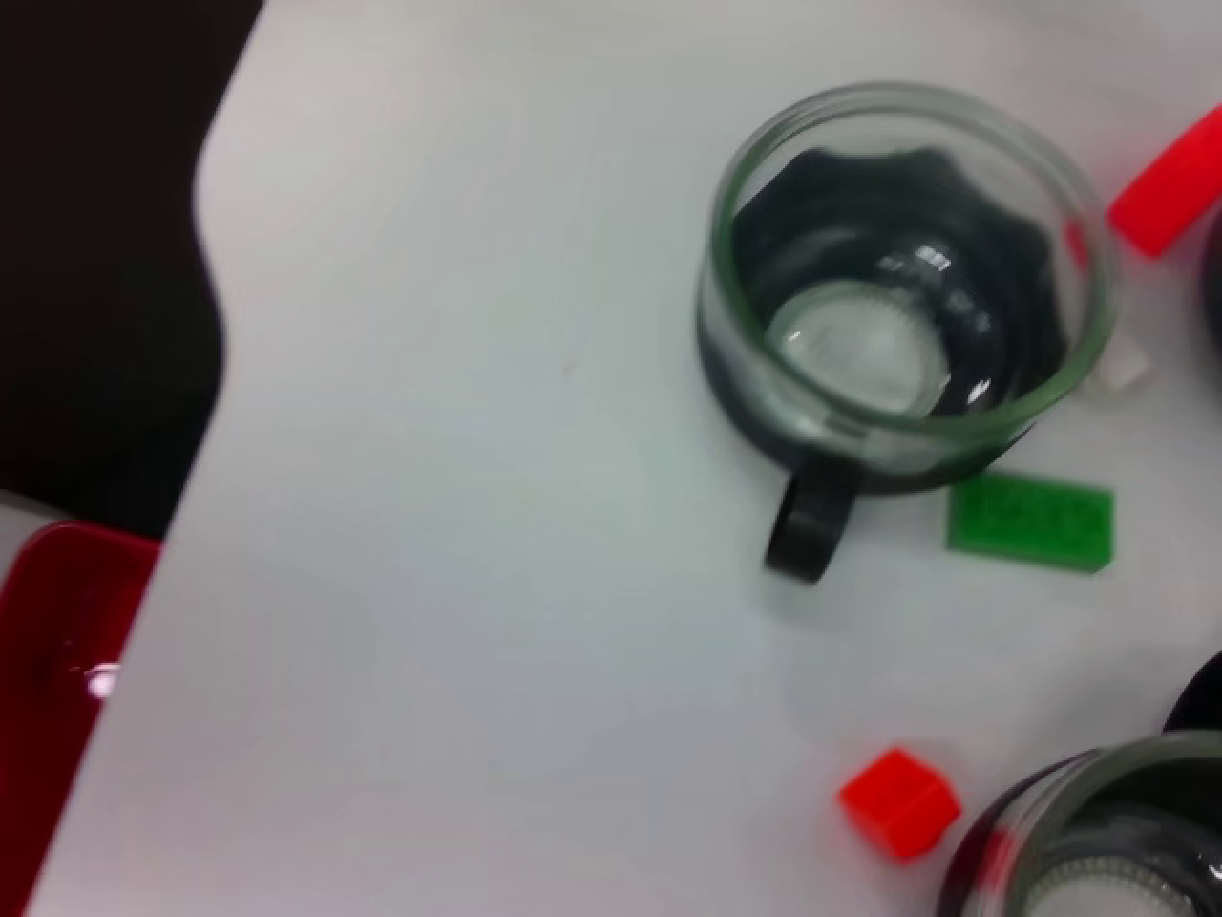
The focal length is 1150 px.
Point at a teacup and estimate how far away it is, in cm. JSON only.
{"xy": [888, 308], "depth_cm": 26.7}
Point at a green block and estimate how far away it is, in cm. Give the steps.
Pixel: (1032, 522)
Edge pixels: (949, 506), (1113, 533)
Size in the image = √((1113 − 949)² + (533 − 506)²) = 166 px
Real size ≈ 3.5 cm
Distance from the camera = focal length × real size / size in the image = 1150 × 3.5 / 166 = 24.2 cm
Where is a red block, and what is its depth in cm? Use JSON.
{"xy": [898, 805], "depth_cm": 22.4}
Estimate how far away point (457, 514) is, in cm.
24.9
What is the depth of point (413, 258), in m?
0.270
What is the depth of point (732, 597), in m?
0.245
